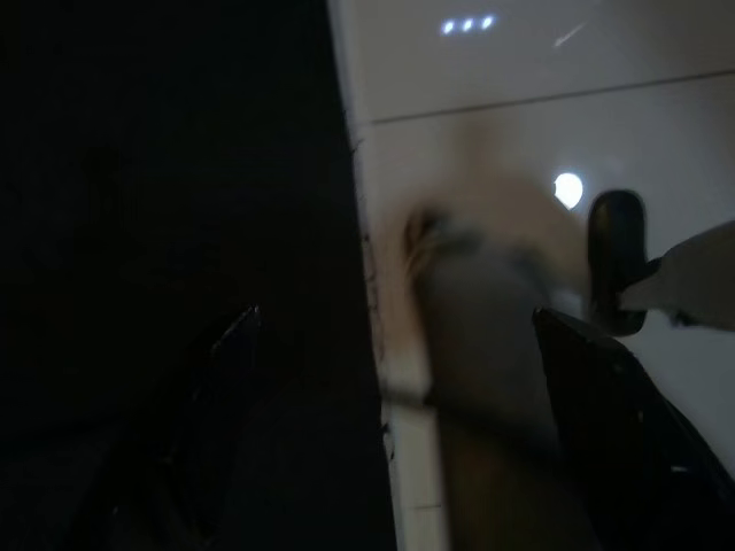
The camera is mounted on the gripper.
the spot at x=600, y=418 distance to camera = 82 millimeters
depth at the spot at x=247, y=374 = 98 millimeters
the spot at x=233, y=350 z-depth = 90 millimeters
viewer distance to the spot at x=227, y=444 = 85 millimeters
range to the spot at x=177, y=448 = 69 millimeters
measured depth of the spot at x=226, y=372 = 87 millimeters
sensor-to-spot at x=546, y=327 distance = 102 millimeters
